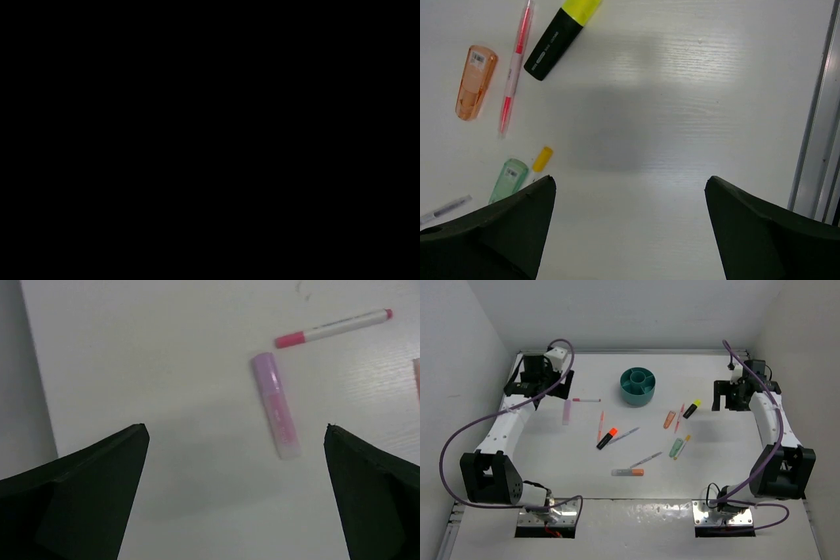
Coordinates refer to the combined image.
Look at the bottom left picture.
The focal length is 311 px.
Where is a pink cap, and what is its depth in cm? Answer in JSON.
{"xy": [291, 340], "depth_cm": 34.0}
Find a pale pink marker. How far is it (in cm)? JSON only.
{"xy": [275, 404], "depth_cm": 34.2}
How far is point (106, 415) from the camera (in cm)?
38.6
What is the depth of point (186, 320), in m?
0.367
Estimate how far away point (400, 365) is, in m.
0.322
